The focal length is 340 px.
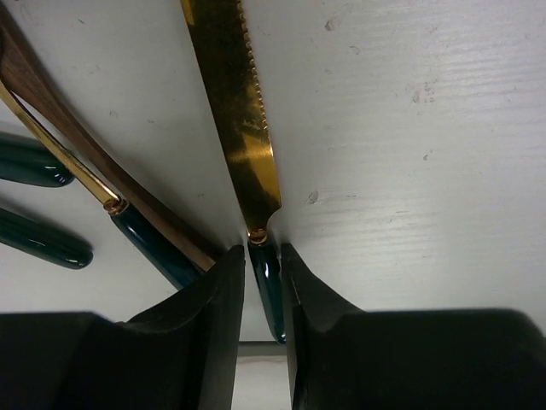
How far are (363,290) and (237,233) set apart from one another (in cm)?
7.1

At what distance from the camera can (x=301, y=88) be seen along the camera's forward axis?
100 millimetres

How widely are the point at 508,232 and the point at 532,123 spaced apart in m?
0.05

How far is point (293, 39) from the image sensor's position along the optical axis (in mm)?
91

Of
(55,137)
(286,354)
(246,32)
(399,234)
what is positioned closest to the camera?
(246,32)

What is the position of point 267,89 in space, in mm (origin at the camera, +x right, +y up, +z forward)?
(-2, 35, 101)

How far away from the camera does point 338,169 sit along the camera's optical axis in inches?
4.69

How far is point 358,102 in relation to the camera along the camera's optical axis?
0.10 metres

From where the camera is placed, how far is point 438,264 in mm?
151

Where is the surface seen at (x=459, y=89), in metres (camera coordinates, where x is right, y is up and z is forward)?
(0.054, 0.034, 0.097)

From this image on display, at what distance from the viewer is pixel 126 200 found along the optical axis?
5.04 inches

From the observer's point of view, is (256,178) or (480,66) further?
(256,178)

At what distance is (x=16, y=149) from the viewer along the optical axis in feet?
0.38

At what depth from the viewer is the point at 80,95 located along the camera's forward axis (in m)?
0.10

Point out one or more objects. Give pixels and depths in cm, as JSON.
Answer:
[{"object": "green handle", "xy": [149, 243], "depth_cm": 13.8}]

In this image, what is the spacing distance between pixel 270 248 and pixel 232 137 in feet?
0.18

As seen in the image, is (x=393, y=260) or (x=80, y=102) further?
(x=393, y=260)

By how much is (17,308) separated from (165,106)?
18.2 cm
